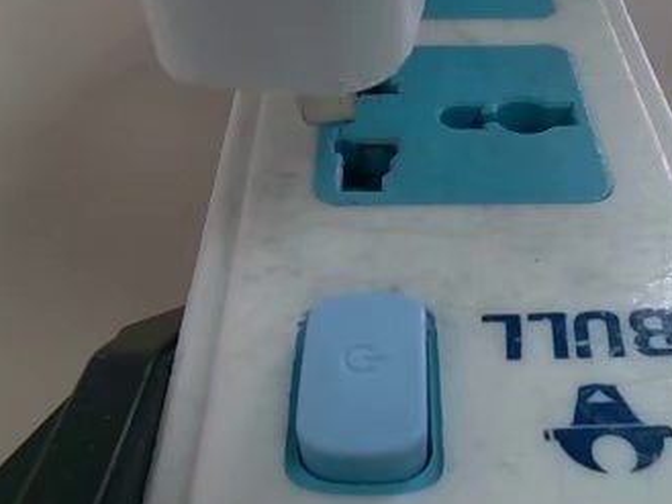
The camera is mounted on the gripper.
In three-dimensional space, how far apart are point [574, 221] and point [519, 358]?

2.0 centimetres

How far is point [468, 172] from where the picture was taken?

8.9 centimetres

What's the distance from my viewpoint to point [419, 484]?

6.2 centimetres

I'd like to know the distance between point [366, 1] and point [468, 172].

2.9 centimetres

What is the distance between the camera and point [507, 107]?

9.8 centimetres

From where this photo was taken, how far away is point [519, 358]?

7.0 centimetres

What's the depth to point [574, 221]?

8.3 centimetres

